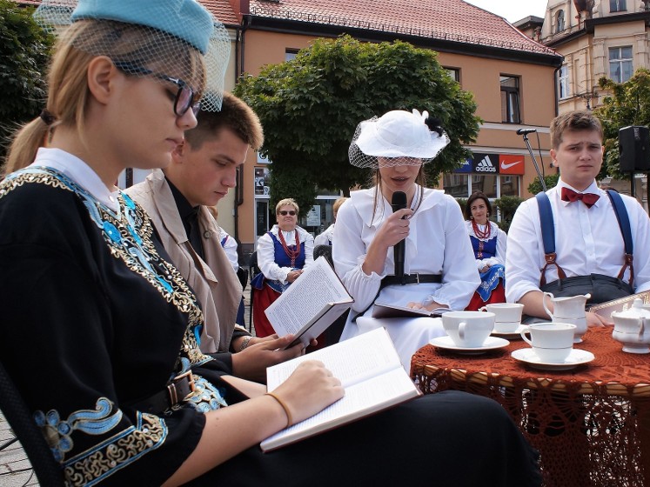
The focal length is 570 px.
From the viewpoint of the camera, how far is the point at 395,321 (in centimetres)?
270

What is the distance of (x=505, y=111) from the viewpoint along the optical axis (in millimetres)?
21909

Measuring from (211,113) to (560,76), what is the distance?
36.4 m

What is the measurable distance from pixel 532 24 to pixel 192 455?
39.0 metres

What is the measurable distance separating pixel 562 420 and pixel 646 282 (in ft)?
6.09

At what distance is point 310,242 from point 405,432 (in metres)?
6.98

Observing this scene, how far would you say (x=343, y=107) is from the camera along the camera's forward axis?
10891mm

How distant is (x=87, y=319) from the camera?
974mm

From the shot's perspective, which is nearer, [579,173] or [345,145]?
[579,173]

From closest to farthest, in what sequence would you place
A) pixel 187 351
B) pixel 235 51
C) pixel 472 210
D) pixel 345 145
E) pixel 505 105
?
pixel 187 351
pixel 472 210
pixel 345 145
pixel 235 51
pixel 505 105

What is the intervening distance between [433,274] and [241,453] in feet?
7.37

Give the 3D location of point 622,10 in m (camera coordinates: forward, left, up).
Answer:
(33.00, -17.19, 13.50)

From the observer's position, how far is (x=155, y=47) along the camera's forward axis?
125 cm

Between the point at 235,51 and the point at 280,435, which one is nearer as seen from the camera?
the point at 280,435

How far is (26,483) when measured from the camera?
2.83 meters

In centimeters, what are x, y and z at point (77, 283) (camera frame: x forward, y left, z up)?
(98, 43, -7)

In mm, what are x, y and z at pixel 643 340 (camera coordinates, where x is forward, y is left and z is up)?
(1834, -1022, -312)

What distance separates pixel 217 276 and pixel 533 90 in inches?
870

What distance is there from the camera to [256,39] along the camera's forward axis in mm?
17746

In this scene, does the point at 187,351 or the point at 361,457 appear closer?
the point at 361,457

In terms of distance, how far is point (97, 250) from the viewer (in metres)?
1.09

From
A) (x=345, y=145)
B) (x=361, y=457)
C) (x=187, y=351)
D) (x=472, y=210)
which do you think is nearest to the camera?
(x=361, y=457)

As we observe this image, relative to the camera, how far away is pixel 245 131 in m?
2.33
